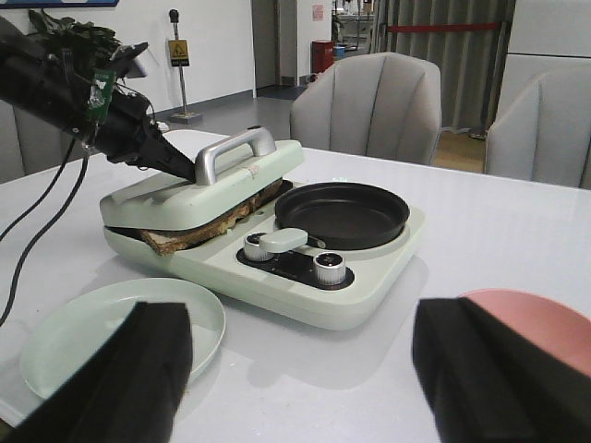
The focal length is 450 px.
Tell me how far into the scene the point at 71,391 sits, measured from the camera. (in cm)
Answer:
7.3
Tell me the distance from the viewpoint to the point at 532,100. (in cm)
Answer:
117.1
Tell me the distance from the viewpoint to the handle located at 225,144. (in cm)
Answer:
53.3
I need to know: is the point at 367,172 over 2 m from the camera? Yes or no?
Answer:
No.
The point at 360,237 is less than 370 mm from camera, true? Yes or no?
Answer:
No.
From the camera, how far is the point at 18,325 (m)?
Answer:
0.486
